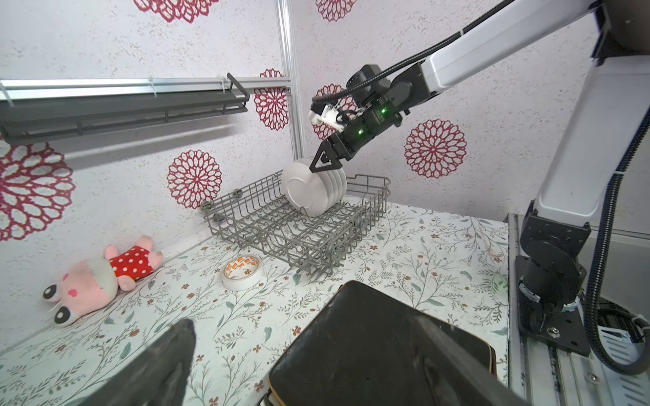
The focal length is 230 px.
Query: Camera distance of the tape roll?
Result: About 52.0 cm.
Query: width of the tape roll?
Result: About 8.8 cm across.
